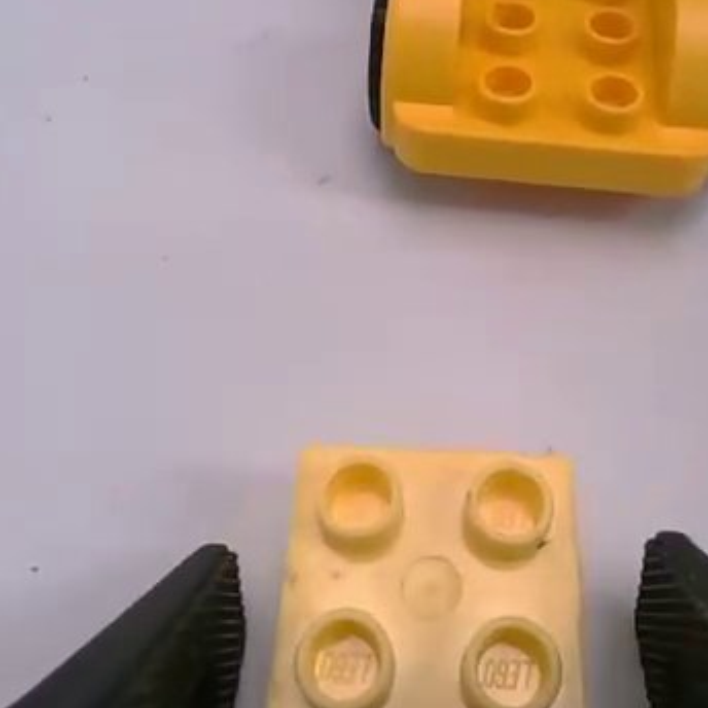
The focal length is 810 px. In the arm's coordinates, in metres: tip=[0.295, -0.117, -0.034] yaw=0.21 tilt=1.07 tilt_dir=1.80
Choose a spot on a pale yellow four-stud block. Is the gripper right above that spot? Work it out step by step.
Pale yellow four-stud block: at (433, 583)
Spot straight below the gripper: (441, 585)
Error right in the picture ≈ -0.001 m
Error up in the picture ≈ -0.003 m
Picture right, in the arm's axes = (cos(yaw), sin(yaw)) = (cos(0.21), sin(0.21)) = (0.978, 0.208)
Picture up, in the arm's axes = (-sin(yaw), cos(yaw)) = (-0.208, 0.978)
Move = error right × picture right + error up × picture up = -0.001 × (0.978, 0.208) + (-0.003) × (-0.208, 0.978) = (0.000, -0.003) m
New position = tip + move = (0.295, -0.117) + (0.000, -0.003) = (0.295, -0.120) m
Distance to move = √(0.000² + (-0.003)²) = 0.003 m
Lined up (within 0.02 m)? 0.003 < 0.02, so yes
